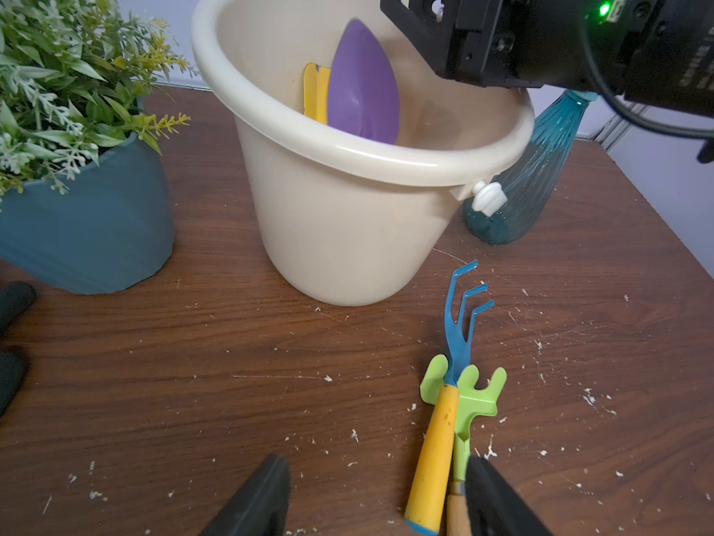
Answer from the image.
> Suppose a hand passes sideways just in front of the lens, blocking the purple trowel later than the lime-green rake. From which side, right or left, did it enter?
right
> Would taping a card over the right half of the image leave the teal spray bottle at (528, 172) mostly uncovered?
no
> On a round trip from its current spot to the teal spray bottle at (528, 172) and back, does the gripper's return leg head left in the camera view?
yes
> Would cropping away the left half of this picture keep the lime-green rake in view?
yes
